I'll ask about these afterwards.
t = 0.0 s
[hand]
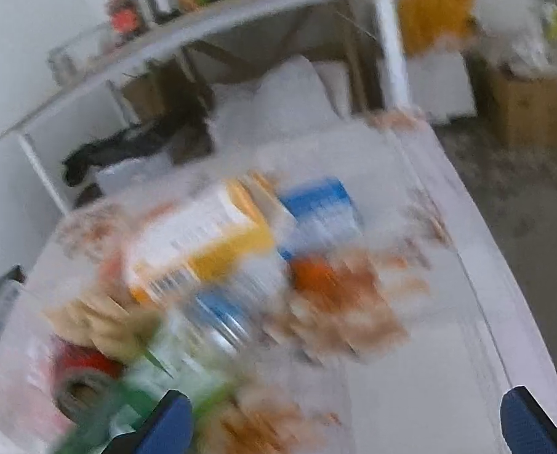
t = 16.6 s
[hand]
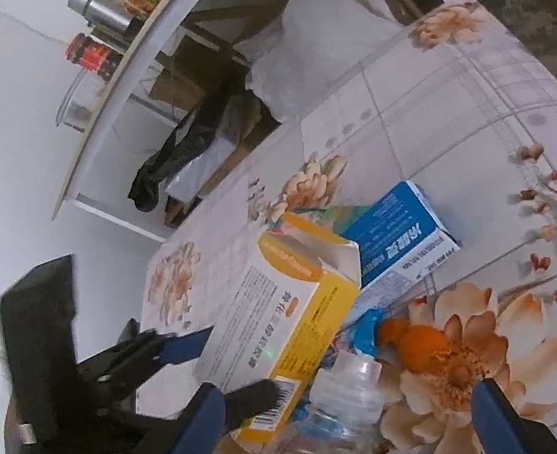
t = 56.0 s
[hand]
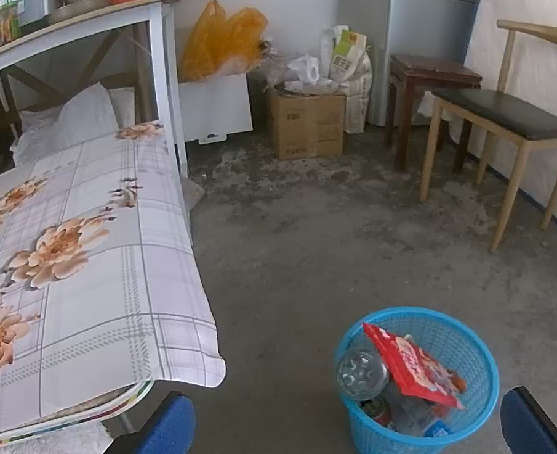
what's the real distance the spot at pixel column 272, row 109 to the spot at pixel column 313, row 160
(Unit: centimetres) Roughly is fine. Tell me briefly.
Somewhere around 28 centimetres.
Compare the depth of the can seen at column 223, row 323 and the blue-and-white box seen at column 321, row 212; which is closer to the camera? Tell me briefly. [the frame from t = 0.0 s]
Going with the can.
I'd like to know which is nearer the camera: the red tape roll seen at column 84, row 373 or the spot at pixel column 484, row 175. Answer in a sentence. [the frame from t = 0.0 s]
I'd say the red tape roll seen at column 84, row 373.
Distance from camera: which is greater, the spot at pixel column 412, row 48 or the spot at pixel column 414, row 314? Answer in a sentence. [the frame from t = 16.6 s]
That's the spot at pixel column 412, row 48.
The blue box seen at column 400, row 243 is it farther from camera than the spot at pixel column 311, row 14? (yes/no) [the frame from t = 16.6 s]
No
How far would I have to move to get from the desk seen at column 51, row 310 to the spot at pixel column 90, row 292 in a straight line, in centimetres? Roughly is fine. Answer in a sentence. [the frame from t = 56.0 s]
The distance is about 4 centimetres.
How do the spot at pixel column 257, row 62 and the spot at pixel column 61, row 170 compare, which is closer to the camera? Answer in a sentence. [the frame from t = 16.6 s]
That would be the spot at pixel column 257, row 62.
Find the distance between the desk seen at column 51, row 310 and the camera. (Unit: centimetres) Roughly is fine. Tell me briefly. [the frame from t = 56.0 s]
28 centimetres, roughly.
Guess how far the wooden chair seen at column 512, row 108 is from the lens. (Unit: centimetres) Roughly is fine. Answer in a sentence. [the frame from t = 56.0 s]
I'd estimate 96 centimetres.
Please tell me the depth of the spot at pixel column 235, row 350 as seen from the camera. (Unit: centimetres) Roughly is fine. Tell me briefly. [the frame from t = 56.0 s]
Somewhere near 80 centimetres.
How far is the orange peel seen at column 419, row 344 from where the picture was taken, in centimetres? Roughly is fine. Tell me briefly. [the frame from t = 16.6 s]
Somewhere near 19 centimetres.
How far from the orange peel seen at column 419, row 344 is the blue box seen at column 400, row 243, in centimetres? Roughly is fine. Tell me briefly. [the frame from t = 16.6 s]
roughly 6 centimetres
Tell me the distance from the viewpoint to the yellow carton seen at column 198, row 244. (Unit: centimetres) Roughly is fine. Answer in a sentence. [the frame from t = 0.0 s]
It's 27 centimetres away.
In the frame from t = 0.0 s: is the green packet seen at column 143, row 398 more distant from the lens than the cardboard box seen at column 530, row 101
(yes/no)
No
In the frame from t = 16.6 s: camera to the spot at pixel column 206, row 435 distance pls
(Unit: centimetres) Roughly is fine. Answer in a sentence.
The camera is 9 centimetres from the spot at pixel column 206, row 435.
